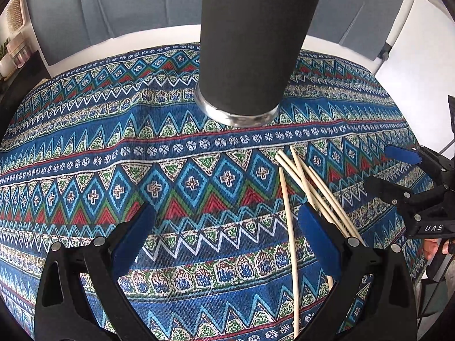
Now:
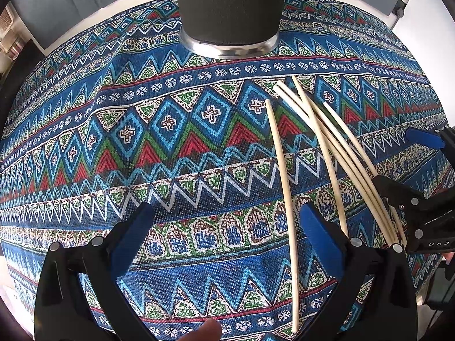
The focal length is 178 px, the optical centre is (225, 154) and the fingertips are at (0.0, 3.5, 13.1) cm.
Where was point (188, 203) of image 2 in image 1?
[211, 249]
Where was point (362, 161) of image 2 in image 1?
[340, 211]
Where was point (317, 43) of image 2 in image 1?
[310, 109]
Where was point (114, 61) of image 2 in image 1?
[134, 112]
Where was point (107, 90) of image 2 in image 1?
[130, 143]
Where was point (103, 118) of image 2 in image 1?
[130, 171]
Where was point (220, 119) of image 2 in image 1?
[235, 184]
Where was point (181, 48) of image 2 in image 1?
[197, 110]
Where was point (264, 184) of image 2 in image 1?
[268, 234]
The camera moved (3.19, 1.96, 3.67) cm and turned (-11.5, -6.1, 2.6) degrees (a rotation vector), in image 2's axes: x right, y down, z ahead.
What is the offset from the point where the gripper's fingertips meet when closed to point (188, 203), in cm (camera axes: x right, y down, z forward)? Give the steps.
Match in image 1: (211, 249)
Lens distortion: large, but it has little effect on this depth
With the camera's turn undone = (211, 249) rotated by (11.5, 6.1, -2.6) degrees = (234, 207)
Disparity in x = 234 − 188 = 46 px
Pixels from centre = 234 − 225 = 9 px
Depth = (focal length × move right − pixels from centre × move ahead) ÷ disparity = (178 × 3.19 − 9 × 3.67) ÷ 46 = (567.82 − 33.03) ÷ 46 = 534.79 ÷ 46 = 11.6 cm
Right of the camera = (x − centre x) × depth ÷ focal length = (188 − 225) × 11.6 ÷ 178 = -2.4 cm
Down from the camera = (y − centre y) × depth ÷ focal length = (203 − 154) × 11.6 ÷ 178 = 3.2 cm
From the fingertips = (right, down, depth) − fingertips = (-2.4, 3.2, 11.6) − (0.0, 3.5, 13.1) = (-2.4, -0.3, -1.5) cm
Between the fingers? maybe
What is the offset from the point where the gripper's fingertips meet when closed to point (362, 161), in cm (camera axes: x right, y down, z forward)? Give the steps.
Match in image 1: (340, 211)
Lens distortion: too large to triangulate
Estimated depth ≈ 12.2 cm
Right of the camera ≈ 12.0 cm
Down from the camera ≈ 0.6 cm
From the fingertips = (right, down, depth) − fingertips = (12.0, 0.6, 12.2) − (0.0, 3.5, 13.1) = (12.0, -2.9, -0.9) cm
Between the fingers? no
